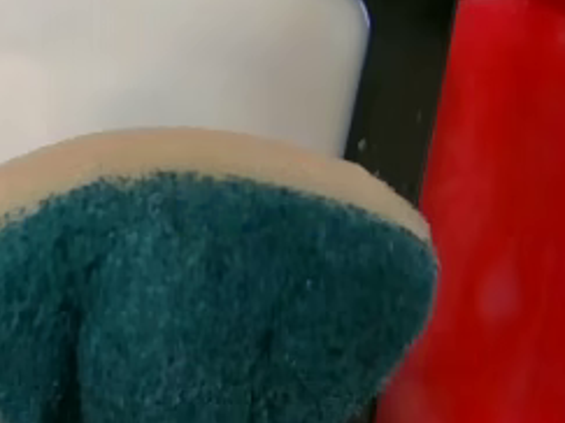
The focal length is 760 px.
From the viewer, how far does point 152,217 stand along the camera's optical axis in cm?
7.3

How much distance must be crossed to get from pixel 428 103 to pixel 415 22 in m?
0.03

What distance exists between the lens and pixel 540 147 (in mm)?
256

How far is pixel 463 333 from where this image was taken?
9.31 inches

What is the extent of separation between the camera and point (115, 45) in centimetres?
21.5

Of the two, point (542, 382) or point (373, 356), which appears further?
point (542, 382)

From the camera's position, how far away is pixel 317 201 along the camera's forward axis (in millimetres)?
78

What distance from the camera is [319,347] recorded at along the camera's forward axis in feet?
0.27

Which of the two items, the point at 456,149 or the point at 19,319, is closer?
the point at 19,319

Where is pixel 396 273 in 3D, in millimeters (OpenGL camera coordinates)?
(12, -7, -83)

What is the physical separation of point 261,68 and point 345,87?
0.088ft

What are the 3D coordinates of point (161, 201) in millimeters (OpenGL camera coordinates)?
(-12, 1, -73)

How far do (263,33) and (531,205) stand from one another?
0.331 ft

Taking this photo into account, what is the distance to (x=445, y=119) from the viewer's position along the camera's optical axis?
0.808ft

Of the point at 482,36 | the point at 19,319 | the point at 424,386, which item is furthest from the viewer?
the point at 482,36

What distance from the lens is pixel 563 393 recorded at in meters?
0.24

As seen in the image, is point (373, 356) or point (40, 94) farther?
point (40, 94)

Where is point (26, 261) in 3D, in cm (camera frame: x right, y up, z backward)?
(-2.5, -0.5, -7.1)

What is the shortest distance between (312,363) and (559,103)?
204mm

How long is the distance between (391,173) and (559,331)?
85 mm

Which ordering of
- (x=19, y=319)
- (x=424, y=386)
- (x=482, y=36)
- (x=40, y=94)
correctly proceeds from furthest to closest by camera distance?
(x=482, y=36) > (x=424, y=386) > (x=40, y=94) > (x=19, y=319)

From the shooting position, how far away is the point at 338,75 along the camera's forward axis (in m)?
0.23
